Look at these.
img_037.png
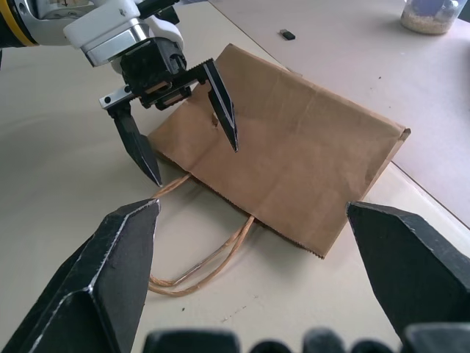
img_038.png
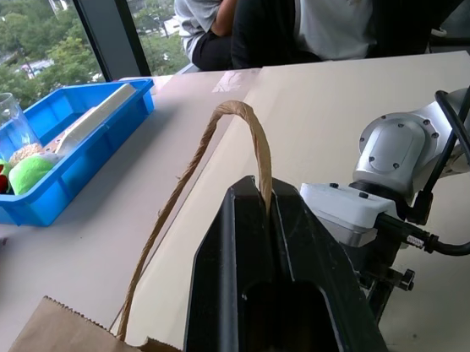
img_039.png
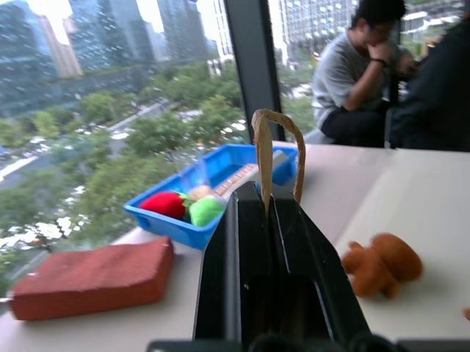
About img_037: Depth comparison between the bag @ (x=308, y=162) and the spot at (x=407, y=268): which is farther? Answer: The bag @ (x=308, y=162).
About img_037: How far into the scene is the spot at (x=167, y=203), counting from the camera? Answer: 0.267 metres.
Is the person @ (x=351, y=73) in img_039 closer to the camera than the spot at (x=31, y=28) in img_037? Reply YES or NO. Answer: NO.
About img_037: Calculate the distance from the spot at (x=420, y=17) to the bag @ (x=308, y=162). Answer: 0.386 metres.
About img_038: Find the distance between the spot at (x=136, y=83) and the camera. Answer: 0.629 metres.
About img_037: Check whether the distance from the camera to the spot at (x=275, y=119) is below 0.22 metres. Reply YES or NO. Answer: NO.
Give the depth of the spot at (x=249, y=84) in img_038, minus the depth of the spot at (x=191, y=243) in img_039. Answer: 0.186 metres.
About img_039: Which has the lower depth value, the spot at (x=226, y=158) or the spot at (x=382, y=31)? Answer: The spot at (x=226, y=158).
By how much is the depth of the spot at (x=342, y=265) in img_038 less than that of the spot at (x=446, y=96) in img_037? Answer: 0.301 metres.
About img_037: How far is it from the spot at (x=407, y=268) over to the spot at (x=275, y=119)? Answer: 0.225 metres.
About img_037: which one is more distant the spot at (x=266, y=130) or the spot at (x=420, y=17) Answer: The spot at (x=420, y=17).
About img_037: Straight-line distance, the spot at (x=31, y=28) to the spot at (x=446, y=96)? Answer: 0.464 metres.
